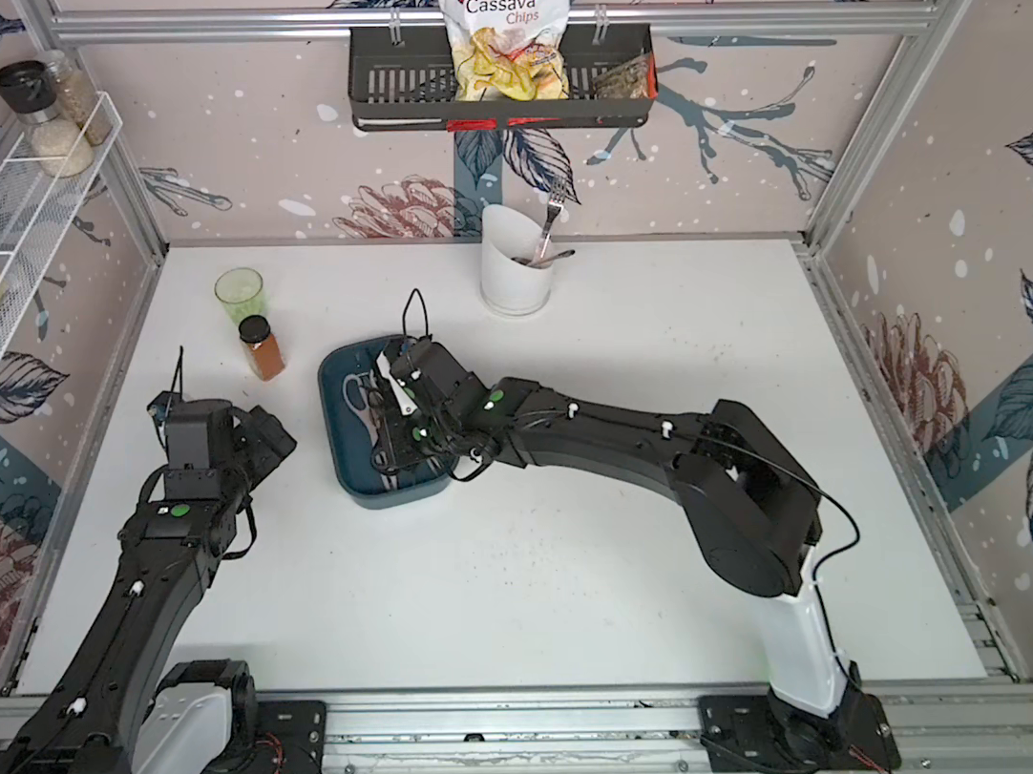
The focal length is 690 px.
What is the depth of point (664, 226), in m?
1.260
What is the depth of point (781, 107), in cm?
110.9
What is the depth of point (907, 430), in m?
1.035
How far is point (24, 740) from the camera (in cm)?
42.0
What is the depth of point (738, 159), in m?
1.180
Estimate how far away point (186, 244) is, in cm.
125.8
